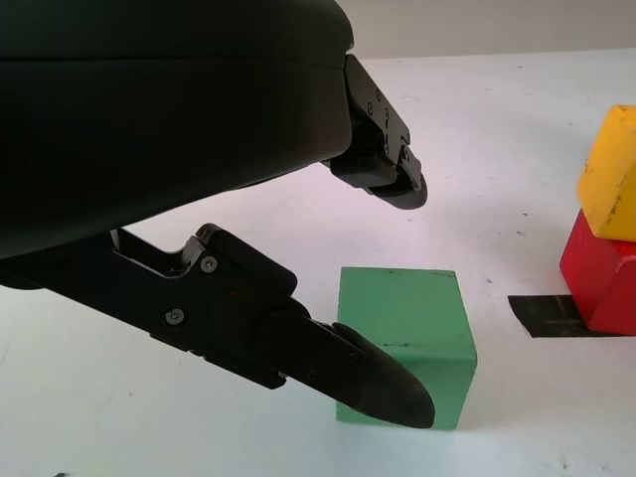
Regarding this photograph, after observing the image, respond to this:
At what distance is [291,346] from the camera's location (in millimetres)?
94

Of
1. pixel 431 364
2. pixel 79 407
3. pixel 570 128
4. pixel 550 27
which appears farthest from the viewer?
pixel 550 27

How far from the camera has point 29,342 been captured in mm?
203

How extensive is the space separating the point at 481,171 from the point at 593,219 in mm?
156

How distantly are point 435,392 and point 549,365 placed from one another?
0.08 meters

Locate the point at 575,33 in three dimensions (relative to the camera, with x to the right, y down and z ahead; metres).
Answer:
(0.404, -0.316, 0.604)

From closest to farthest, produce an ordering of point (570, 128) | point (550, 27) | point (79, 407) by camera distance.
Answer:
1. point (79, 407)
2. point (570, 128)
3. point (550, 27)

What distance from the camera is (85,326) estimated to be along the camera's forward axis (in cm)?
21.1

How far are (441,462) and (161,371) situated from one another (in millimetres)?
130

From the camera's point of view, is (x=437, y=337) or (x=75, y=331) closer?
(x=437, y=337)

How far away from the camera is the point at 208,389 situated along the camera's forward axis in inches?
6.99

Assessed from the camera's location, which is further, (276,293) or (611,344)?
(611,344)

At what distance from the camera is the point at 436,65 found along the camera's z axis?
0.58m

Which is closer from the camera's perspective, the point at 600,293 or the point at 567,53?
the point at 600,293

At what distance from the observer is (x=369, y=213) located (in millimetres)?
283

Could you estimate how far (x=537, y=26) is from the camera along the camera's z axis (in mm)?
592

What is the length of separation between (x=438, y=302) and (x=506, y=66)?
538 mm

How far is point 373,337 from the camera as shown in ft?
0.45

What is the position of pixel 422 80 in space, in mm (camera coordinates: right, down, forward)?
(141, -207, 520)

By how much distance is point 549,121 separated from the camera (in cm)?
39.8

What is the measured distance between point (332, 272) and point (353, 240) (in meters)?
0.03

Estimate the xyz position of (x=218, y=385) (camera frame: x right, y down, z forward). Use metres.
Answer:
(-0.046, 0.069, 0.179)

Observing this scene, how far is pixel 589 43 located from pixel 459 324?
695mm
